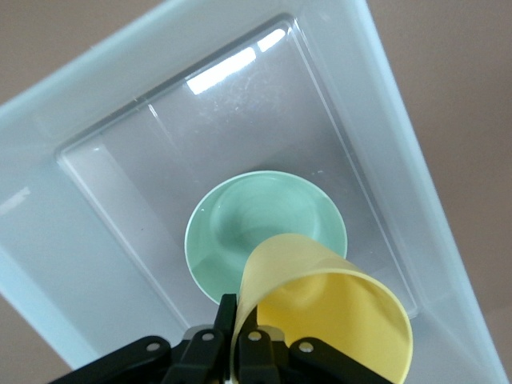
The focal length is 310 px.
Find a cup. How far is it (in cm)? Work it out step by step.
Pixel: (258, 206)
Edges: (185, 254), (331, 201)
Apparent size = √((331 - 185)² + (254 - 201)²) = 155 px
Real size ≈ 12.0 cm
Distance = focal length × real size / apparent size = 310 × 12.0 / 155 = 24.0 cm
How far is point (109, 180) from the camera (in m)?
0.254
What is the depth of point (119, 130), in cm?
24.0
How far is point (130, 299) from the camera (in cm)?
26.7
